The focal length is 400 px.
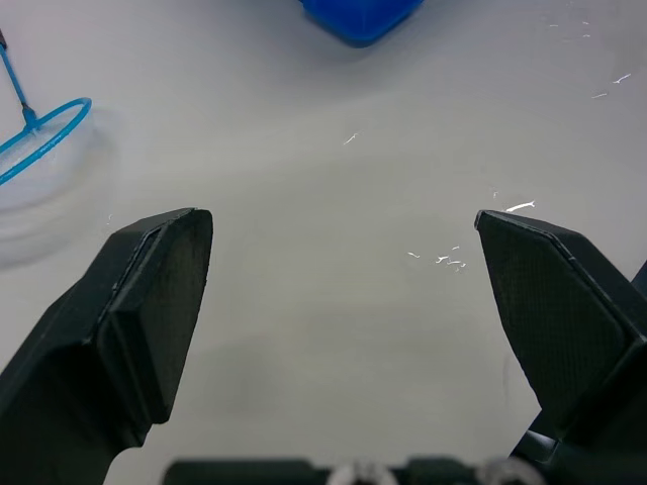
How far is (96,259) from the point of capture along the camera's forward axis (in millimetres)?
66

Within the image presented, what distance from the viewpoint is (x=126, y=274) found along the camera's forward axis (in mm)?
62

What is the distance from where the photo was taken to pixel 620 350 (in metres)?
0.057

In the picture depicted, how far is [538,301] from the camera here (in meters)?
0.074

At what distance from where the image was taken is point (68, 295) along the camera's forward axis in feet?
0.197

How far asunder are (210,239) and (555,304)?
77mm

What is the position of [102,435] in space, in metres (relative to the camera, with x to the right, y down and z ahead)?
(-0.034, 0.031, 0.062)

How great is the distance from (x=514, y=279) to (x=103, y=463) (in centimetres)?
8.3

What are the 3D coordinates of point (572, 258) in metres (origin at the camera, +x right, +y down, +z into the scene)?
(0.043, 0.003, 0.067)

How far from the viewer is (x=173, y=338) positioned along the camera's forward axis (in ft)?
0.235

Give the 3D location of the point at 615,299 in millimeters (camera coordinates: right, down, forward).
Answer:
(44, 9, 59)

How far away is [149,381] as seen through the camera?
6.4 centimetres

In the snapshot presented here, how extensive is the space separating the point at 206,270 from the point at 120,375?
0.131ft

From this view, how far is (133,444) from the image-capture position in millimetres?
66

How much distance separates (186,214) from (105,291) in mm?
27

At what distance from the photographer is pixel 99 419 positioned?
0.199 ft
